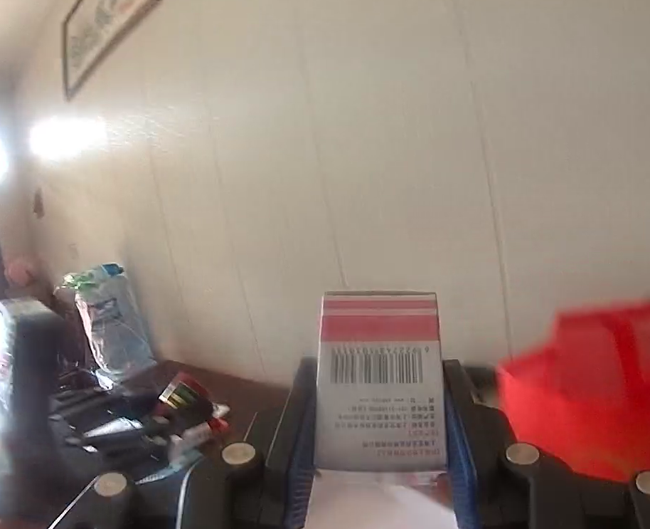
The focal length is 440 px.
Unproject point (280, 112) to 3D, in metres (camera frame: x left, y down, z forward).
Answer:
(0.115, -0.369, 1.031)

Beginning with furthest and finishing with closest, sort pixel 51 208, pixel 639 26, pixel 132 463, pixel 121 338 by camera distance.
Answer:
pixel 51 208
pixel 121 338
pixel 639 26
pixel 132 463

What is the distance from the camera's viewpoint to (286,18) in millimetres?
945

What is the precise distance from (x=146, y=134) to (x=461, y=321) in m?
1.254

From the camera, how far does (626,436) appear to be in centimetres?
25.0

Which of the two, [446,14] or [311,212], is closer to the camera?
[446,14]

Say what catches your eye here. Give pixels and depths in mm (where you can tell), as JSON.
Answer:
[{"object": "white box", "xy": [380, 379], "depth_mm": 111}, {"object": "red bag", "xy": [640, 400]}]

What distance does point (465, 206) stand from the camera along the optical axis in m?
0.801

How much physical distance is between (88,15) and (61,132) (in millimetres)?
733

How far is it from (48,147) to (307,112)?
2190 mm

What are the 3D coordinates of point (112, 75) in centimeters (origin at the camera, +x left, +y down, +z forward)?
(90.9, -76.7, 155.2)

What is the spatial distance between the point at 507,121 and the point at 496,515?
0.760 meters

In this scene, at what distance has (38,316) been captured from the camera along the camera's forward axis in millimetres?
191

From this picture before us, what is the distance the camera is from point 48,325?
0.190 m

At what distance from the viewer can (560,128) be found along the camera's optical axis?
2.116 ft

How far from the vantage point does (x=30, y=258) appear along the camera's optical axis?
3060 mm

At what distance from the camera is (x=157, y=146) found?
1.426 meters

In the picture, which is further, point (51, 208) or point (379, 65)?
point (51, 208)
